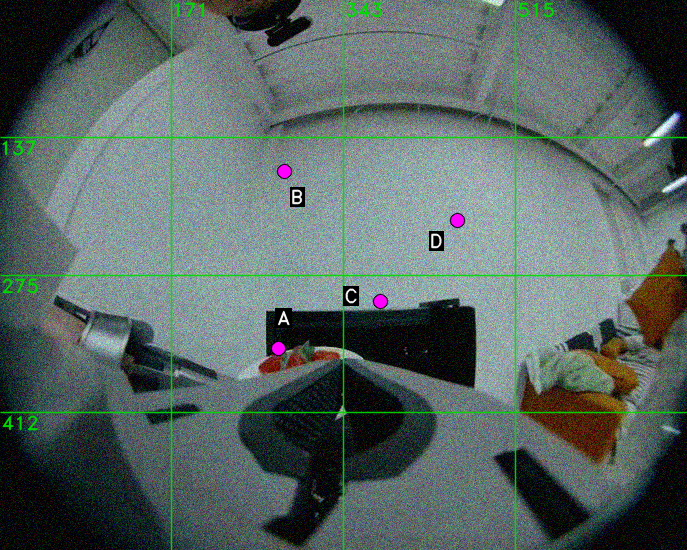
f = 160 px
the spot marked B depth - 106 cm.
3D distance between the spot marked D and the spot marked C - 69 cm.
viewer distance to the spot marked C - 84 cm.
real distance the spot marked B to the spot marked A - 126 cm.
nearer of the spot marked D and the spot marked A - The spot marked A.
